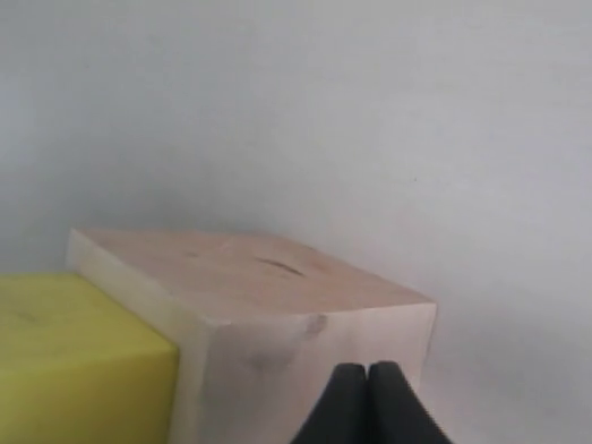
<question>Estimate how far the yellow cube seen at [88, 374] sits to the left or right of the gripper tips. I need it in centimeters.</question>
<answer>5.6 cm to the left.</answer>
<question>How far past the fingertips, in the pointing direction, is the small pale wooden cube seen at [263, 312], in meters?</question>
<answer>About 0.018 m.</answer>
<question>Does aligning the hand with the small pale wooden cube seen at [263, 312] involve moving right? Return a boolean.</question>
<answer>False</answer>
